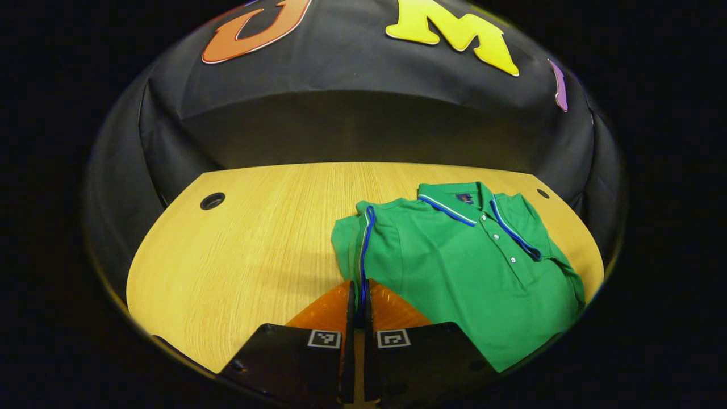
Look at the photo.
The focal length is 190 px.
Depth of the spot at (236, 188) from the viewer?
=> 26.6 cm.
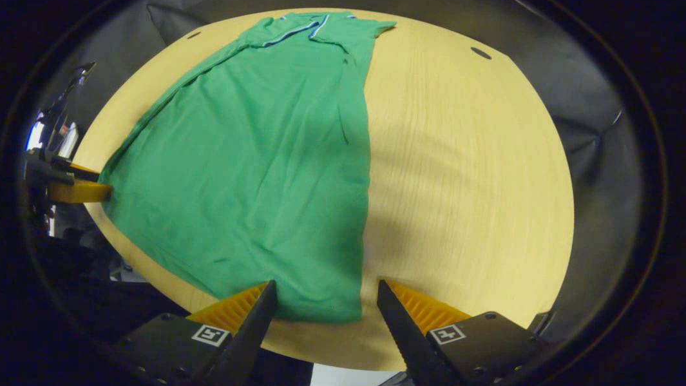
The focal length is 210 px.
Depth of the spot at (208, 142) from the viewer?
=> 16.2 cm.
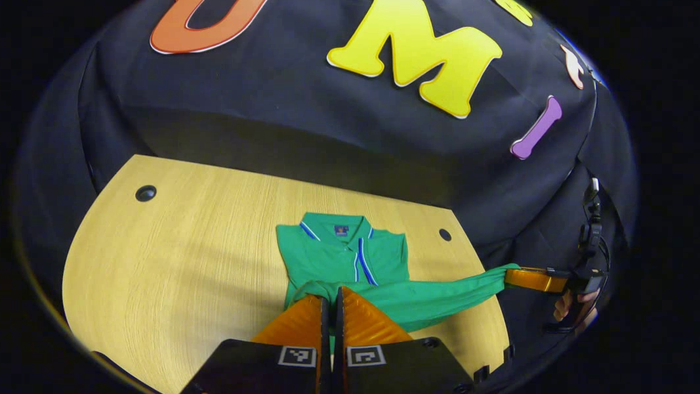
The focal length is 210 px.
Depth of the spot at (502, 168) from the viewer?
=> 57.4 cm.
